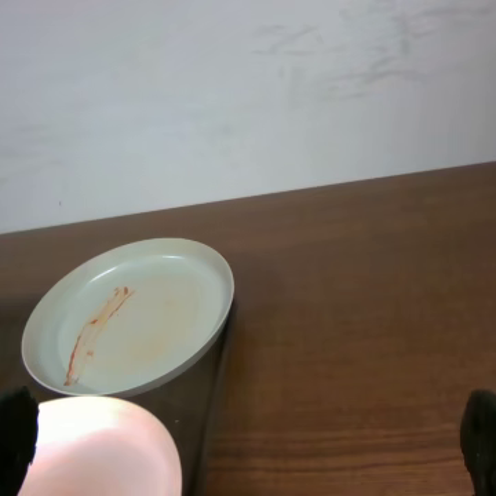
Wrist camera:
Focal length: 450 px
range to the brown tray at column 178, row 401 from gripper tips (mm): 246
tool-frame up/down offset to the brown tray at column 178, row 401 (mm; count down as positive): 165
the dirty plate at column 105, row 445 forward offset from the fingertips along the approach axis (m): 0.143
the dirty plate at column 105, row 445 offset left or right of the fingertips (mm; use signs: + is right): -96
